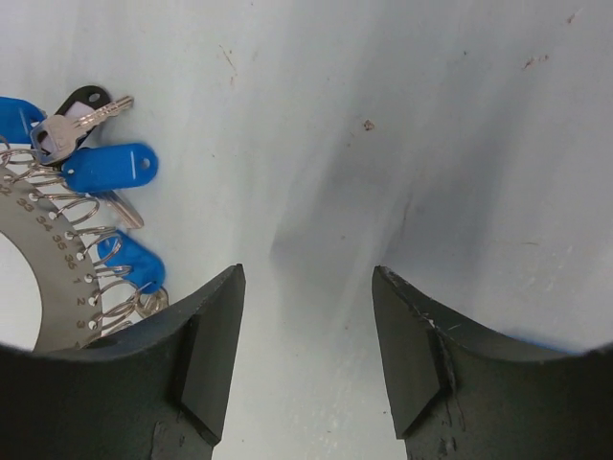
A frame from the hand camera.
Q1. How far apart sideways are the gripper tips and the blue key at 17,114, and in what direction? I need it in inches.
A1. 5.4 to the left

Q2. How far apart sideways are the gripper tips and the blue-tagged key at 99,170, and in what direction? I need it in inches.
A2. 4.1 to the left

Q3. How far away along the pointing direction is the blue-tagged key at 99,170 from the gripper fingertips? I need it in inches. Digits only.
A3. 2.3

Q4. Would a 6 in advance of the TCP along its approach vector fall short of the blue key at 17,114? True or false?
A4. false

